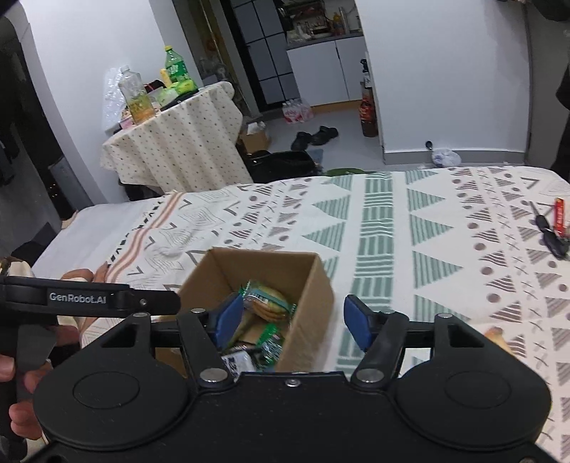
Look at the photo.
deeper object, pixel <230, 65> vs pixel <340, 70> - Pixel <230, 65>.
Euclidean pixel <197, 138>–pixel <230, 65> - 9 feet.
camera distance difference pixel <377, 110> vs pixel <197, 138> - 2 feet.
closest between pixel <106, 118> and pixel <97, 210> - Pixel <97, 210>.
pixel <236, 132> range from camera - 3 feet.
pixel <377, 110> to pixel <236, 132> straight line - 3 feet.
